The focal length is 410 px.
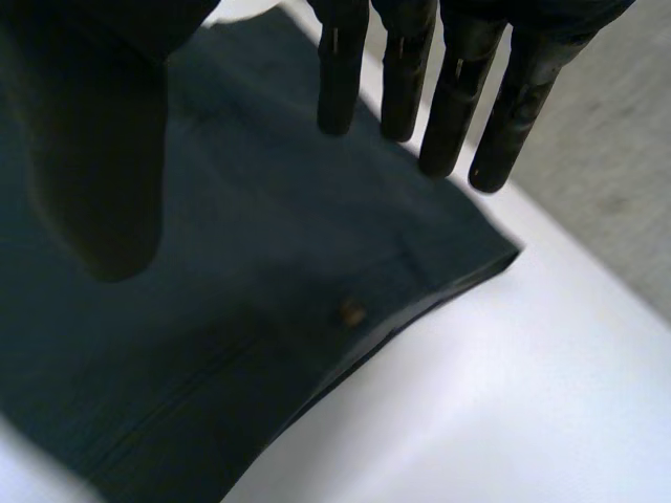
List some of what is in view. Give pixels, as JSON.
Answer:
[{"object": "small button", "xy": [353, 310]}]

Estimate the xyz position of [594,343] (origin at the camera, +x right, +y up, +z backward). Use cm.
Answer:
(26.4, -9.6, -41.1)

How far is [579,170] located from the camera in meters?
0.593

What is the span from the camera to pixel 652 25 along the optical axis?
20.17 inches

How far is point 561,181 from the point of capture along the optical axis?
24.12 inches

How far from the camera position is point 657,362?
1.442ft

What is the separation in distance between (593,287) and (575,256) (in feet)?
0.191

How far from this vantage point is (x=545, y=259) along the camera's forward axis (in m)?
0.492

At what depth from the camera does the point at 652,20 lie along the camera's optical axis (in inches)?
20.14

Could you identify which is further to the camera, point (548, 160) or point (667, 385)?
point (548, 160)

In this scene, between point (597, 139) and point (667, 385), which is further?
point (597, 139)

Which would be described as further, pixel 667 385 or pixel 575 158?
pixel 575 158

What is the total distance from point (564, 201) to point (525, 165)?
81 mm

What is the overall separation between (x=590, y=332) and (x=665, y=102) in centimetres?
32.5

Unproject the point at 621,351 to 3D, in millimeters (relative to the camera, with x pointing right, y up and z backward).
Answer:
(298, -107, -422)

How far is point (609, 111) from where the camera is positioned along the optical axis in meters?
0.557

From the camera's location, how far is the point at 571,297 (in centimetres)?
45.4

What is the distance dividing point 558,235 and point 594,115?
175 mm
